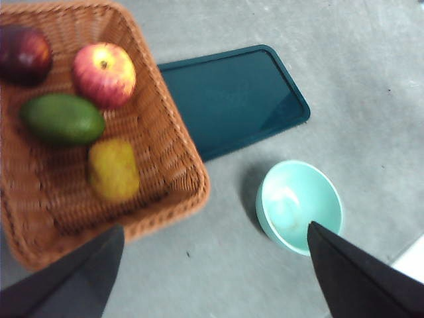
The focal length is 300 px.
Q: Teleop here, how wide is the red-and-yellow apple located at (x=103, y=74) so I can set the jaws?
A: About 68 mm
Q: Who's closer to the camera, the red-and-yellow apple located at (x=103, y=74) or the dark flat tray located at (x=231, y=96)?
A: The red-and-yellow apple
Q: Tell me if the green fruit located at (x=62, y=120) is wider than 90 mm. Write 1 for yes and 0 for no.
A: 0
